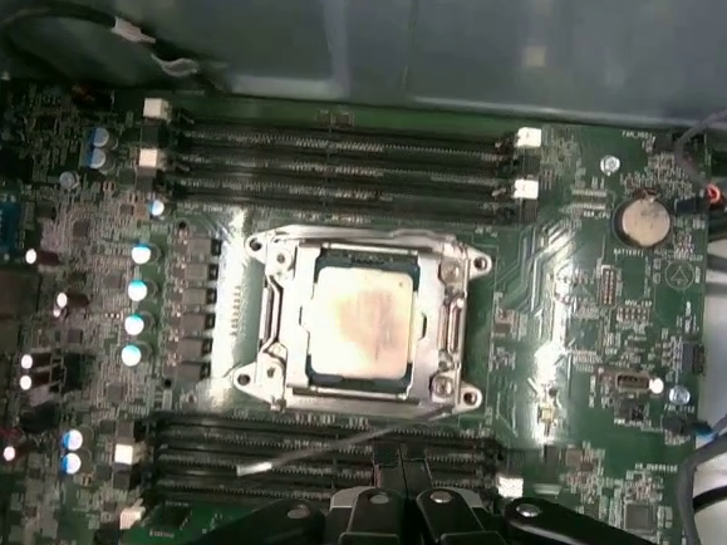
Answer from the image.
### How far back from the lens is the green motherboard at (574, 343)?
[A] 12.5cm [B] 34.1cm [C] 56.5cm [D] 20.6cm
D

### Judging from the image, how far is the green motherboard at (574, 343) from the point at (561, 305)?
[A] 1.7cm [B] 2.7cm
A

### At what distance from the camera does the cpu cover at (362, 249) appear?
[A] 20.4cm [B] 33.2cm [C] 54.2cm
A

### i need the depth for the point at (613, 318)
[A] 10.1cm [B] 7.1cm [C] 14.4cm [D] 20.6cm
D

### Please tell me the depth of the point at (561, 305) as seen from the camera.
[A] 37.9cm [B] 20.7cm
B

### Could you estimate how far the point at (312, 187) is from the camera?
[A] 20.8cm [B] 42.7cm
A

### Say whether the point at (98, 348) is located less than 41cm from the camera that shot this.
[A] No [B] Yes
B

